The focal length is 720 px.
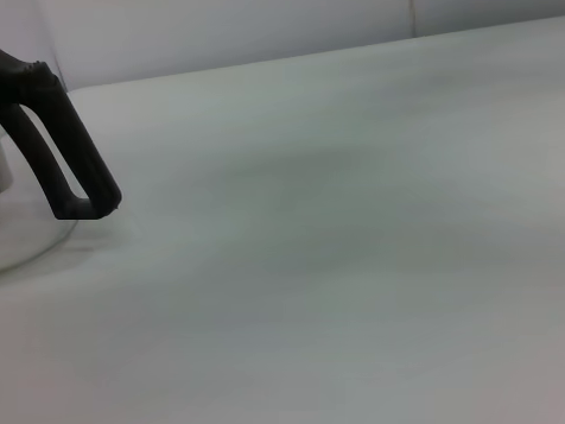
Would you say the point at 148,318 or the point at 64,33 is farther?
the point at 64,33

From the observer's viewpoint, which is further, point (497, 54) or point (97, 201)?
point (497, 54)

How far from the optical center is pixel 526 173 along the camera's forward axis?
0.414m

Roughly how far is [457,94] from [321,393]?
0.345 meters

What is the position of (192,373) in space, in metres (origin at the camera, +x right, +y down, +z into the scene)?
(-0.037, 0.067, 0.299)

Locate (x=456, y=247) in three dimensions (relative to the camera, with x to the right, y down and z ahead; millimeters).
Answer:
(83, 17, 354)

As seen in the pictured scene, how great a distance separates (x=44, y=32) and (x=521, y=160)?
0.571 meters

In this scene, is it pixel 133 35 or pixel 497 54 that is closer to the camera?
pixel 497 54

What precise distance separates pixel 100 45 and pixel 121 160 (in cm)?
29.0

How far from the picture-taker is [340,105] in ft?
1.929

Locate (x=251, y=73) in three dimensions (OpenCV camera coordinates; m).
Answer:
(-0.032, -0.141, 0.732)

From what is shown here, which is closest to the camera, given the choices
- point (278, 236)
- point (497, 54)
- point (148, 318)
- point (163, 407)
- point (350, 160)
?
point (163, 407)

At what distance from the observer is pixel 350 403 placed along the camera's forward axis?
0.875ft

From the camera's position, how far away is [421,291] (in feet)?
1.065

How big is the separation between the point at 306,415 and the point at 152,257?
16.7cm

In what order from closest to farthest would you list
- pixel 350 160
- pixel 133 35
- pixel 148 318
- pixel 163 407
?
pixel 163 407
pixel 148 318
pixel 350 160
pixel 133 35

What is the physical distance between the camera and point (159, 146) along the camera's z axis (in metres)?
0.577

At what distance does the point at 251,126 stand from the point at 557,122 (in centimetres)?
22.5

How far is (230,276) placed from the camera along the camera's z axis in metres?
0.367

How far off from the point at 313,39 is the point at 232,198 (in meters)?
0.367

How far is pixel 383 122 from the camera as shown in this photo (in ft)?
1.746

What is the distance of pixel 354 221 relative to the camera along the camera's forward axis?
1.304 feet

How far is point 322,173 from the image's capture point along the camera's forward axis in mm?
466
